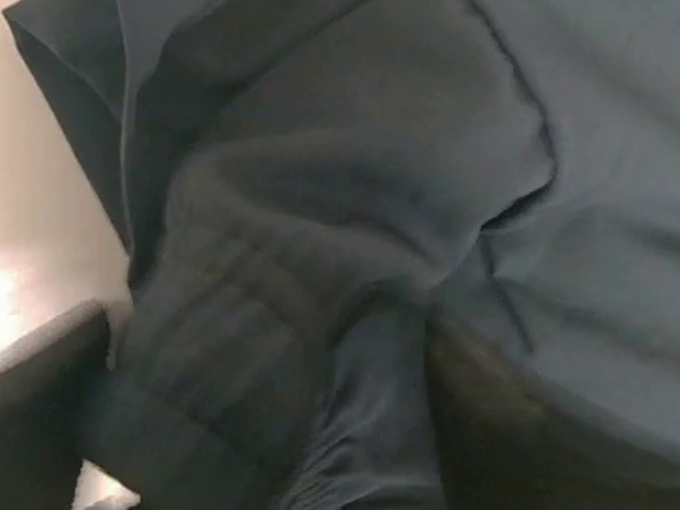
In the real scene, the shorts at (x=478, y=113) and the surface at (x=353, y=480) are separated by 8.3 cm, point to point.
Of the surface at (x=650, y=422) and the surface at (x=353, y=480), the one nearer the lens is the surface at (x=353, y=480).
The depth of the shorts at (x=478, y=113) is 14.9 cm.
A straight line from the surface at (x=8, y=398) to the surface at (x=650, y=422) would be 17.0 cm long.
